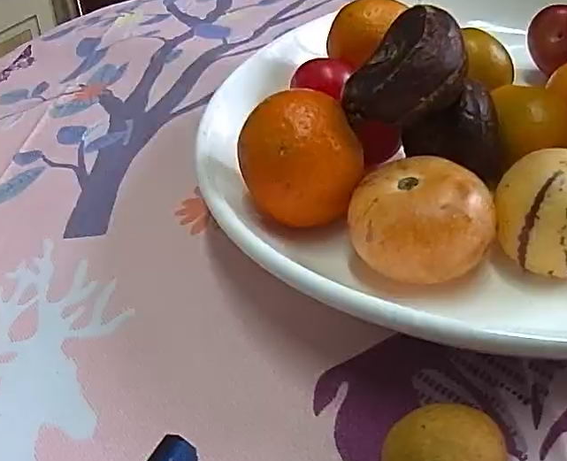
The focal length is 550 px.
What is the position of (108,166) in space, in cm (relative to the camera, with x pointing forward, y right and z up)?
(27.7, -9.3, 3.5)

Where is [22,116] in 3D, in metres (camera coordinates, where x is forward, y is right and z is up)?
(0.376, -0.201, 0.090)

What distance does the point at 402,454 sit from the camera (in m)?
0.110

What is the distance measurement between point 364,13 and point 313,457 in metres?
0.186

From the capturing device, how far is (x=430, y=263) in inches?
5.59

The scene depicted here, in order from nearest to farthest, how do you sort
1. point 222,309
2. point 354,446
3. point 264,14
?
point 354,446 → point 222,309 → point 264,14

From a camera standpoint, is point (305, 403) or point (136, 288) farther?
point (136, 288)

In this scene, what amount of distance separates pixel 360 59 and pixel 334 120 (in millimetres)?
81

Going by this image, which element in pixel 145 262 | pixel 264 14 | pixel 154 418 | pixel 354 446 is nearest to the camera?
pixel 354 446

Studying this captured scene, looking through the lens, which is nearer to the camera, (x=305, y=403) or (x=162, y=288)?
(x=305, y=403)

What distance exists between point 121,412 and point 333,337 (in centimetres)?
7.1

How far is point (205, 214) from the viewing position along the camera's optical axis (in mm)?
224

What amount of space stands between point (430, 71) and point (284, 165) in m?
0.051

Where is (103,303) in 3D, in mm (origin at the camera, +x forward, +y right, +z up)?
(198, -69, -26)

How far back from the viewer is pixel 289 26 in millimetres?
383

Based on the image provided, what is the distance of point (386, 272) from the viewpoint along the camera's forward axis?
14.9 centimetres

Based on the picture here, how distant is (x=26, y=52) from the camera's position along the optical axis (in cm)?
51.8

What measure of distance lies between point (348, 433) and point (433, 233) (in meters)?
0.058

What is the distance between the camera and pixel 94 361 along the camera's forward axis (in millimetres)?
177

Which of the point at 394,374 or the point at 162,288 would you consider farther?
the point at 162,288

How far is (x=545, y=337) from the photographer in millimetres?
104

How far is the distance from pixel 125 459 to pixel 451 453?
9.5cm

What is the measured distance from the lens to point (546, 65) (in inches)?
8.92
